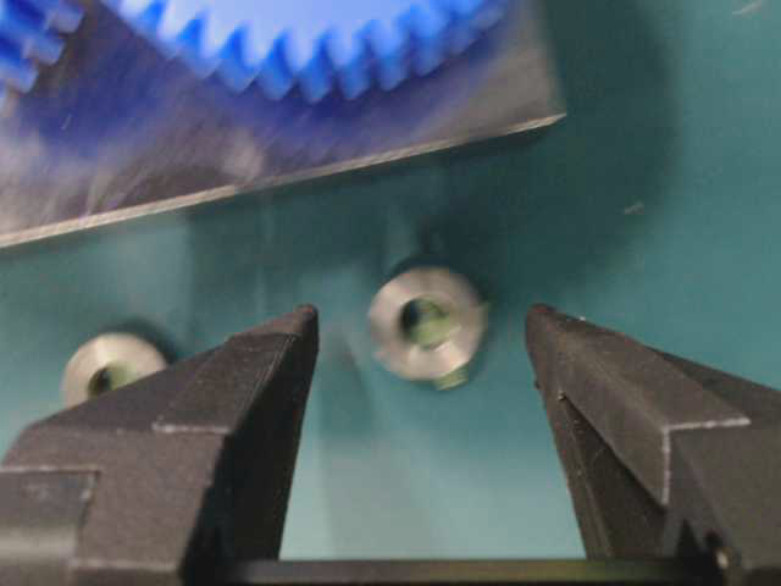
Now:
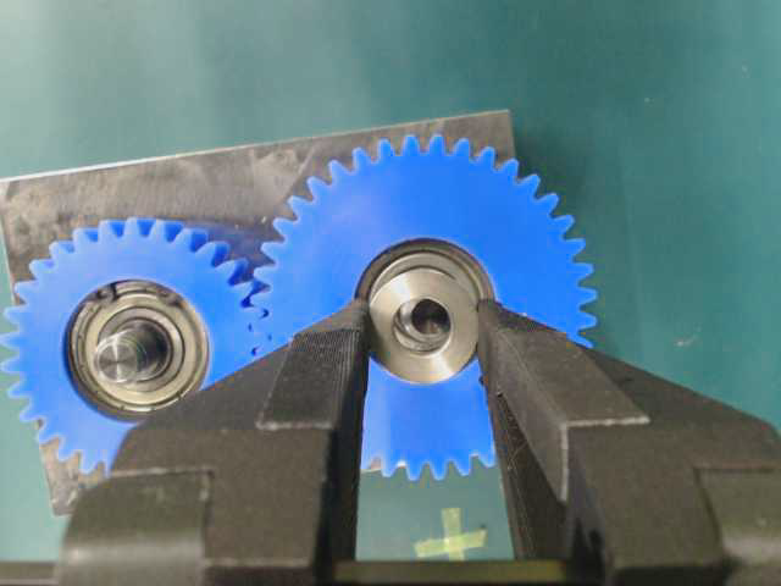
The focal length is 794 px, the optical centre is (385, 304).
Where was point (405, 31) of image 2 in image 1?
out of view
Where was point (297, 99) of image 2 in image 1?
out of view
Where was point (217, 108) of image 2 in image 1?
out of view
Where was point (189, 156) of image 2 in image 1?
out of view
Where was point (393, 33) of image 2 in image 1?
out of view
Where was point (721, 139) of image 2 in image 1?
out of view
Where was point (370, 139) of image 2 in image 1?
out of view
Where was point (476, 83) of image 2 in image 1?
out of view
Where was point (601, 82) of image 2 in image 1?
out of view
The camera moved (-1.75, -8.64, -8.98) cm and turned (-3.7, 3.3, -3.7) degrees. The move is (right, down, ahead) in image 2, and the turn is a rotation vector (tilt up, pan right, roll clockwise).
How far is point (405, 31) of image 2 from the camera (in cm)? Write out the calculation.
In image 1: out of view, so can't triangulate
Estimated depth ≈ 24.3 cm
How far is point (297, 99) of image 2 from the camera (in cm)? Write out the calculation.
In image 1: out of view, so can't triangulate
Estimated depth ≈ 24.4 cm
